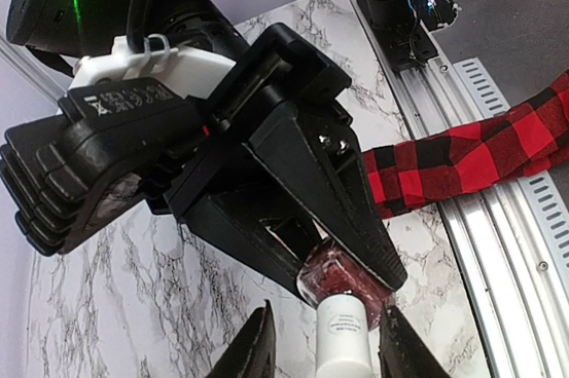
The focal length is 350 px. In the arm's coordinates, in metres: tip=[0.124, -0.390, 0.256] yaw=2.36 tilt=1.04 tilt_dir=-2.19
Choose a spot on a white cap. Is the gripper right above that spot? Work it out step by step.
White cap: at (343, 338)
Where the gripper would land: (326, 323)
Error right in the image ≈ 0.006 m
Error up in the image ≈ -0.005 m
Image right, in the arm's axes = (cos(yaw), sin(yaw)) = (cos(2.36), sin(2.36)) = (-0.710, 0.704)
Image up, in the arm's axes = (-sin(yaw), cos(yaw)) = (-0.704, -0.710)
Move = error right × image right + error up × image up = 0.006 × (-0.710, 0.704) + (-0.005) × (-0.704, -0.710) = (-0.001, 0.008) m
Target = tip + move = (0.124, -0.390) + (-0.001, 0.008) = (0.123, -0.382) m
Distance to move = √((-0.001)² + 0.008²) = 0.008 m
Lined up (within 0.02 m)? 0.008 < 0.02, so yes
